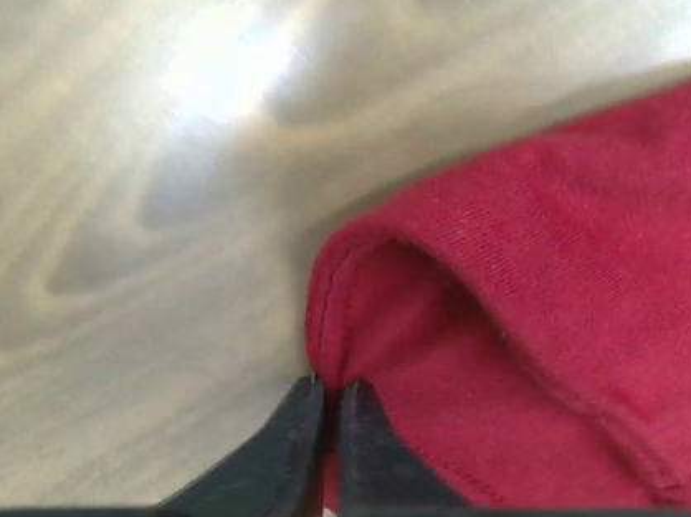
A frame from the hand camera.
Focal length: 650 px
Q1. Judge whether the crimson cloth at column 622, row 278 lies more than 3 in away from the camera.
A1. yes

Q2. Looking at this photo, what's the depth of the point at column 286, row 14? Give it in inches. No need to be exact. Reply in plain English.
A2. That's 5 in.

Q3. Give me the direct distance from the point at column 630, row 438 to the point at column 524, row 93. Give it in inches. No need to be exact. Reply in plain English.
A3. About 3 in, straight-line.

Q4. Can you tell how far the point at column 615, row 48 is from the camera? Give it in inches. No need to be exact. Reply in plain English.
A4. It's about 5 in away.

